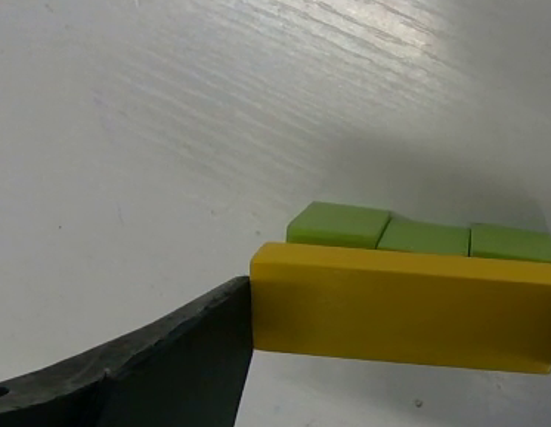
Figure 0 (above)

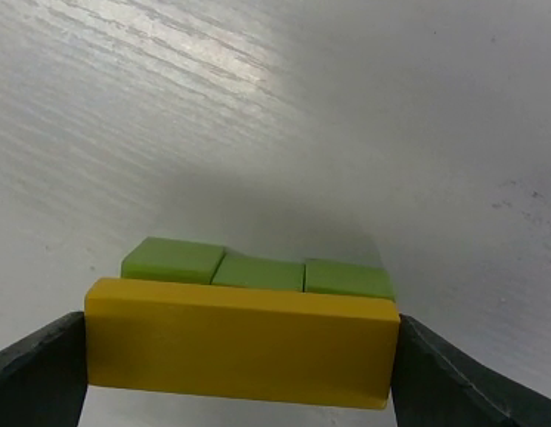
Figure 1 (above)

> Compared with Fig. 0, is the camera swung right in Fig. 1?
yes
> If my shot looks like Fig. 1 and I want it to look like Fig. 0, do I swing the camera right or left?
left
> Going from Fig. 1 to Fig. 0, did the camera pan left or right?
left
